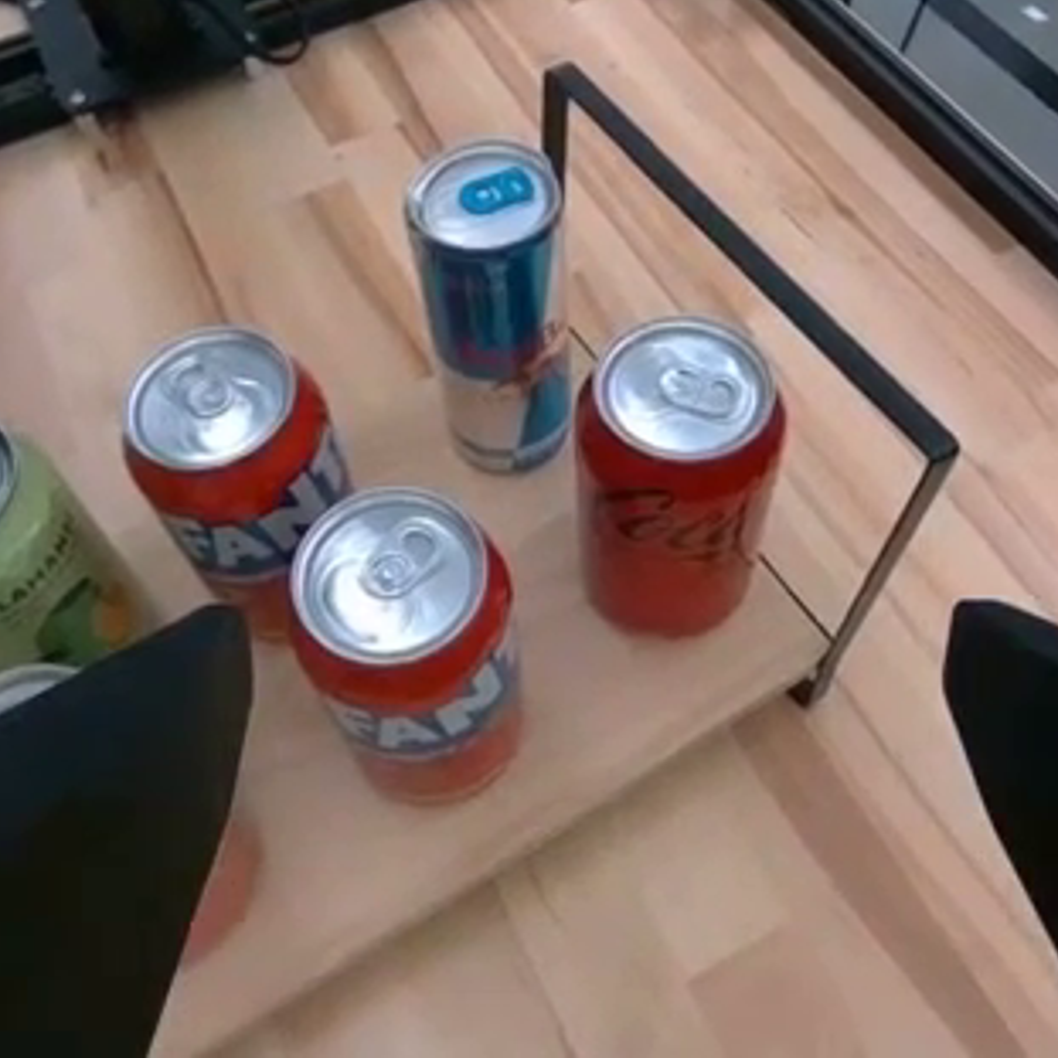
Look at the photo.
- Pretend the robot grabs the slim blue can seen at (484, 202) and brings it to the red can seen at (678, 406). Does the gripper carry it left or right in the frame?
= right
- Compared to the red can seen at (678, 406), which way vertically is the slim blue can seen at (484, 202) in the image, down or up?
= up
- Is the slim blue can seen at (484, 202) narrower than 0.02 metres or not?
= No
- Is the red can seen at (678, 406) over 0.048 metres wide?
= Yes
